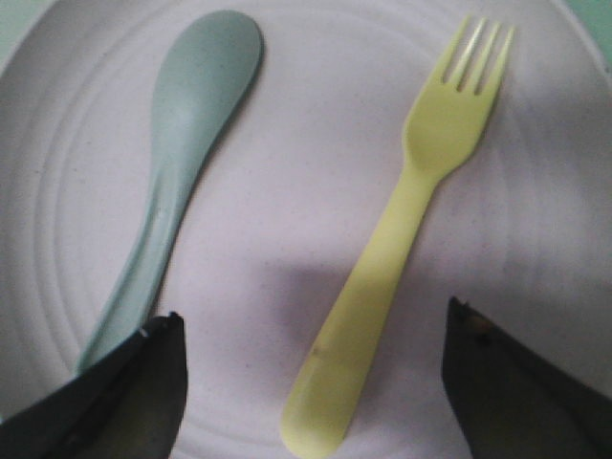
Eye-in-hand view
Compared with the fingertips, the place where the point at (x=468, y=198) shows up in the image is higher.
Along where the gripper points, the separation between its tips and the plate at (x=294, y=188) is 0.072 meters.
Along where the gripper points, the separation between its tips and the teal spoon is 0.082 meters.
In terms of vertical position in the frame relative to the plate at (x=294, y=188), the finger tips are further down.
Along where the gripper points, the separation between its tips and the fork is 0.069 meters.
